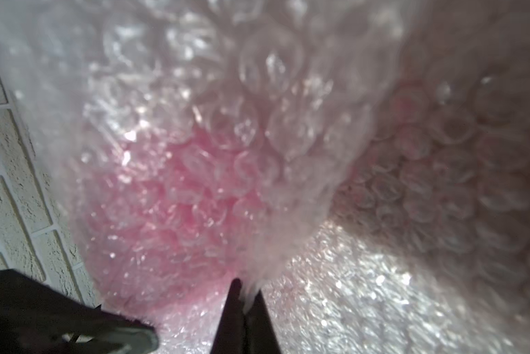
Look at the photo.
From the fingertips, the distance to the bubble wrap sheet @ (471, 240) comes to 8 centimetres.
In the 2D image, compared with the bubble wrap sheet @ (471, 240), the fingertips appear lower.
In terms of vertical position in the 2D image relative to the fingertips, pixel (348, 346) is further down.
